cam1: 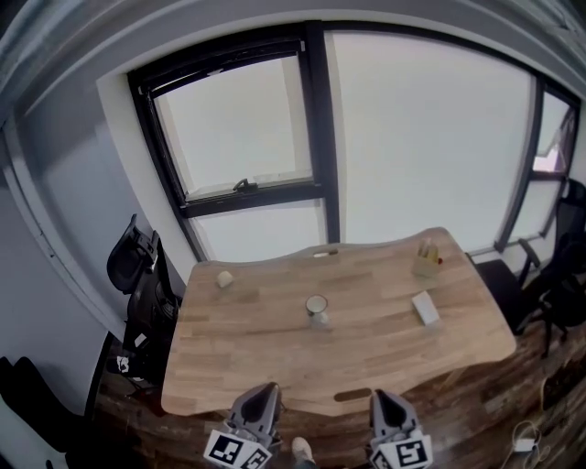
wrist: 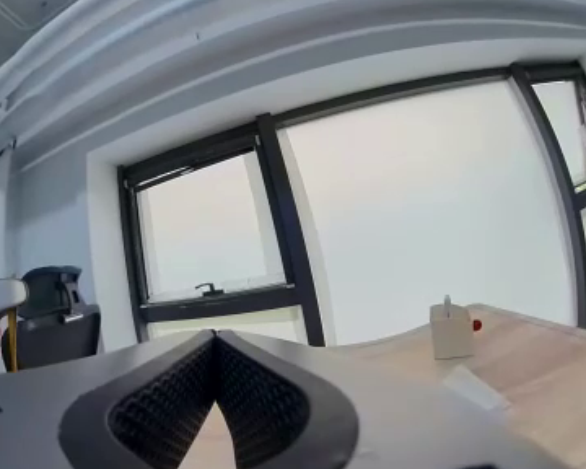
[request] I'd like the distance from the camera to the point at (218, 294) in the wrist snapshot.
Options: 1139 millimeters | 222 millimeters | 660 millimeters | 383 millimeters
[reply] 1139 millimeters
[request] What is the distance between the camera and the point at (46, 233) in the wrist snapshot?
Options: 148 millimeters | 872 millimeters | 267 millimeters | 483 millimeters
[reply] 872 millimeters
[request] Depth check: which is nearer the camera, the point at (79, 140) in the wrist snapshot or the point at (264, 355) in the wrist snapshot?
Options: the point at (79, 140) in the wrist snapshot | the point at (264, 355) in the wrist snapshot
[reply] the point at (264, 355) in the wrist snapshot
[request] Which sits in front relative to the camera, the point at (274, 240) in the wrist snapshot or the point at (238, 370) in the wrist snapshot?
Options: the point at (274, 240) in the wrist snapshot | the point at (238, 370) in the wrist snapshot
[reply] the point at (238, 370) in the wrist snapshot
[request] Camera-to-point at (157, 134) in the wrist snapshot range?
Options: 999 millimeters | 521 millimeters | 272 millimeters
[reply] 999 millimeters
